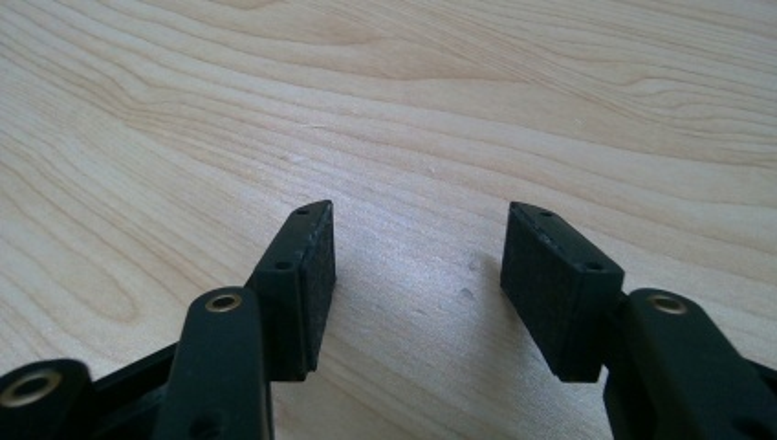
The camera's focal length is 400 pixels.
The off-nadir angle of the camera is 30°.
